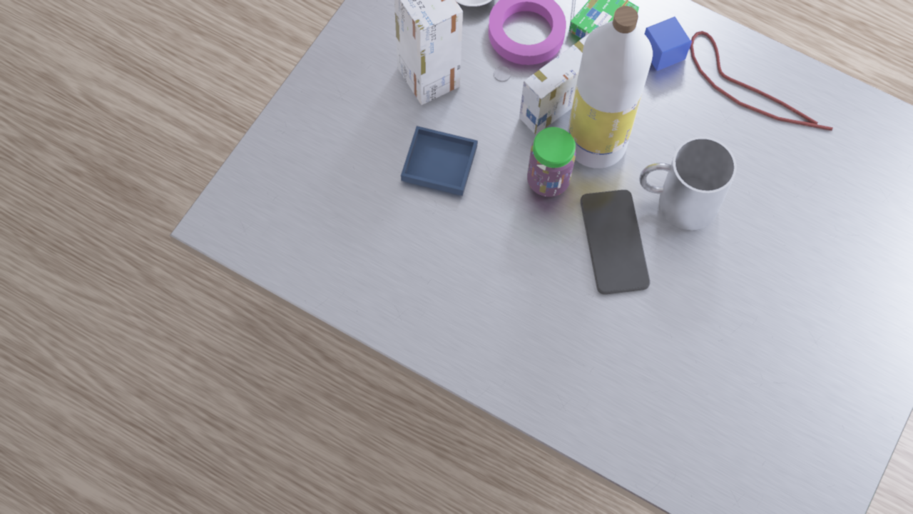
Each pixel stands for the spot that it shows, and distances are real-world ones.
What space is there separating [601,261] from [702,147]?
20.7 centimetres

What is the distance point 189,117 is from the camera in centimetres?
255.8

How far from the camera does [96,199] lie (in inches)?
97.64

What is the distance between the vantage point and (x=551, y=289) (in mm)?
1750

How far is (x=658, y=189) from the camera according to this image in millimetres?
1780

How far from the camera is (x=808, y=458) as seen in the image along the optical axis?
5.444ft

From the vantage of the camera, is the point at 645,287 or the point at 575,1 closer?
the point at 645,287

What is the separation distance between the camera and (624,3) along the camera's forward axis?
6.275 ft

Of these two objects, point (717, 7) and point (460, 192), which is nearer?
point (460, 192)

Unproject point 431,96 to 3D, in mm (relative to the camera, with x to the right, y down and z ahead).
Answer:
(-37, -233, 1856)

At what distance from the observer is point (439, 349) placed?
1712 mm

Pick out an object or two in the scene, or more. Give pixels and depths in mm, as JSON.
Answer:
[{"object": "bottle", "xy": [609, 89], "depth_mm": 1636}, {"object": "box", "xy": [429, 46], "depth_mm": 1735}]

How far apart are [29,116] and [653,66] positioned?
1.315m

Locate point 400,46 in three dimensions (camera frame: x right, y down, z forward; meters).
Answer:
(-0.079, -0.298, 1.818)

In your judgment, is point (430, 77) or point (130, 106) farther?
point (130, 106)

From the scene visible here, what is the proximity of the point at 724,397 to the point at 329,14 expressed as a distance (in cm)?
134.2

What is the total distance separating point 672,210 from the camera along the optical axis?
1.764m

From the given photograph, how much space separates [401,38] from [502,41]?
0.561 ft
